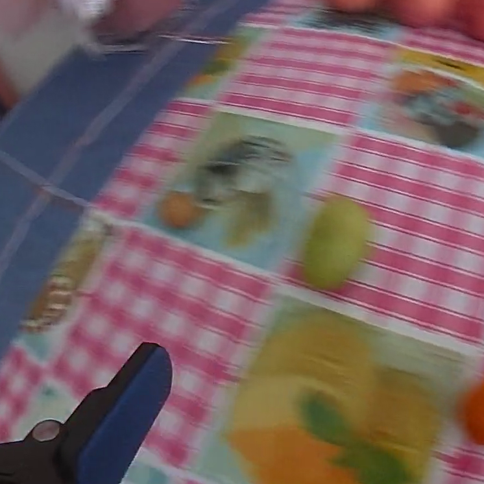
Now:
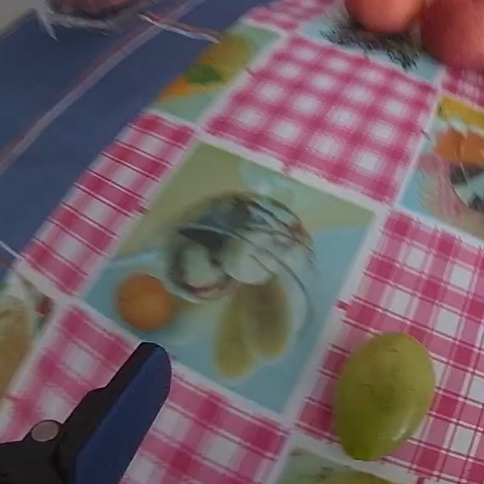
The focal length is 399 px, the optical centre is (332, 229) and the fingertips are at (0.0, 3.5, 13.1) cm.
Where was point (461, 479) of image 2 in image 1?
[414, 319]
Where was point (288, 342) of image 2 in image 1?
[276, 224]
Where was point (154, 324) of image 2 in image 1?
[186, 225]
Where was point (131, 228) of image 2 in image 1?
[169, 171]
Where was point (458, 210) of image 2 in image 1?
[408, 125]
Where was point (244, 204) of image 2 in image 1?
[247, 144]
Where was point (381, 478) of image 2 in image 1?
[347, 316]
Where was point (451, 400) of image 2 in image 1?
[403, 257]
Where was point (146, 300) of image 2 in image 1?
[181, 212]
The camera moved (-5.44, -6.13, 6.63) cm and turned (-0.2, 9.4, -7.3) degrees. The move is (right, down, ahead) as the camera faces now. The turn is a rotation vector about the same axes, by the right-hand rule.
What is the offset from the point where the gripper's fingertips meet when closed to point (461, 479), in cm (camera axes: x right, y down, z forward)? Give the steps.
Same point in image 1: (414, 319)
Lens distortion: too large to triangulate
Estimated depth: about 14.7 cm
Right of the camera: about 5.8 cm
Down from the camera: about 11.2 cm
Offset = (right, down, depth) - fingertips = (5.8, 11.2, 14.7) - (0.0, 3.5, 13.1) = (5.8, 7.7, 1.6) cm
Between the fingers? no
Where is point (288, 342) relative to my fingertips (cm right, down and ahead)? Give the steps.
Same point in image 1: (276, 224)
Lens distortion: small
Without the rotation = (276, 224) rotated by (0.2, -9.4, 7.3) degrees = (208, 211)
Parallax in y = 211 - 342 = -131 px
Pixels from centre = 211 - 229 = -18 px
Depth = (focal length * move down - pixels from centre * move ahead) / parallax = (399 * (-6.13) - (-18) * 6.63) / (-131) = (-2445.87 - (-119.34)) / (-131) = -2326.53 / (-131) = 17.8 cm
Right of the camera: about -2.0 cm
Down from the camera: about 5.2 cm
Offset = (right, down, depth) - fingertips = (-2.0, 5.2, 17.8) - (0.0, 3.5, 13.1) = (-2.0, 1.7, 4.7) cm
Between the fingers? no
